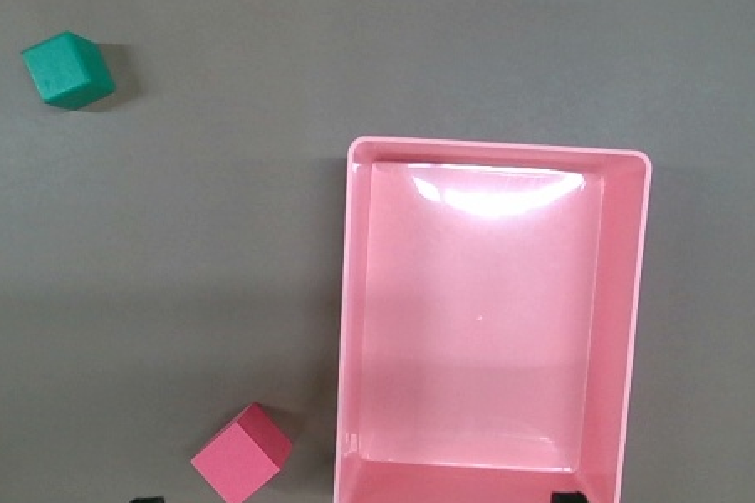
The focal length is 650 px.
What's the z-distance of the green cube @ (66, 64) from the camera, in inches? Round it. 22 inches
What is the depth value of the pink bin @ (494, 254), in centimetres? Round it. 62 centimetres
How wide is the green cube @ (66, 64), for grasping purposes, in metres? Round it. 0.06 metres
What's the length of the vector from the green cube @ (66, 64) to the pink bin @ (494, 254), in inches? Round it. 17 inches
